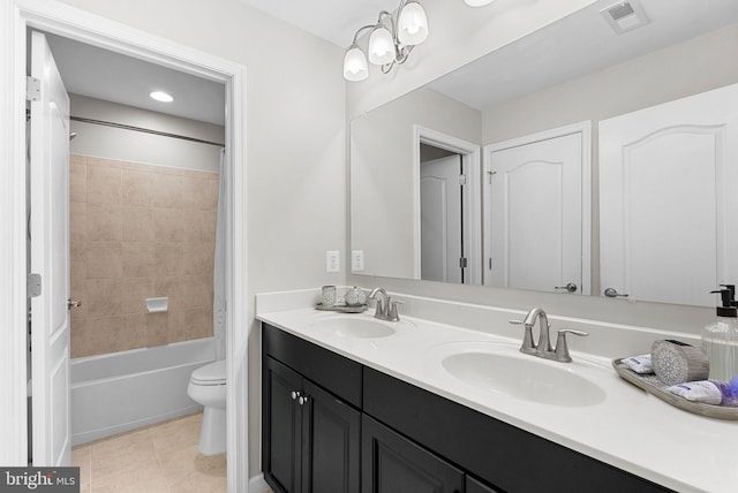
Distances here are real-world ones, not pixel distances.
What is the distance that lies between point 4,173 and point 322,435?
1403 mm

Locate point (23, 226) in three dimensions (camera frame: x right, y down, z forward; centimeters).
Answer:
(-121, -7, 124)

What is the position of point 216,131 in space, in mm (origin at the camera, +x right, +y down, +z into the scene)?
(-1368, -1027, 3170)

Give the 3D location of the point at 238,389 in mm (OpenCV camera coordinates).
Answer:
(-615, 674, 1663)

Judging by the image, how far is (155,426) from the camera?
2.39m

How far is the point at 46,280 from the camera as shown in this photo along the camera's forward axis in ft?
4.45

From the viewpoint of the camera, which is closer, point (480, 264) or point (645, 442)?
point (645, 442)

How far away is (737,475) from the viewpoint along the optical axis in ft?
1.70

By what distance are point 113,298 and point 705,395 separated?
10.6 feet

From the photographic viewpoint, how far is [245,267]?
1669 millimetres

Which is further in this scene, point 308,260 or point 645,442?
point 308,260

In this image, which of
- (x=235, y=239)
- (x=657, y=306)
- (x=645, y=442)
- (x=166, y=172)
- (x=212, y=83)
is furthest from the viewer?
(x=166, y=172)

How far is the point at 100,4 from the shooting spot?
1.35 metres

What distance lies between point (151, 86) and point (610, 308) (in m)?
2.86

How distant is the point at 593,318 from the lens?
1119mm

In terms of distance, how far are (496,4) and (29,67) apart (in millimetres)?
1830

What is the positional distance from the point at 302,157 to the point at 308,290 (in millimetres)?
708

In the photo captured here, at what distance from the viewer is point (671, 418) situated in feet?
2.27

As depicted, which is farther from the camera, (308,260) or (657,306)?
(308,260)

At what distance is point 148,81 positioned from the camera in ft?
7.55

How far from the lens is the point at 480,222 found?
143cm

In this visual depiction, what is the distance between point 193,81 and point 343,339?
2.03m

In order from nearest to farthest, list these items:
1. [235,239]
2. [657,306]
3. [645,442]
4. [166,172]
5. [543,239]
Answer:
[645,442] → [657,306] → [543,239] → [235,239] → [166,172]
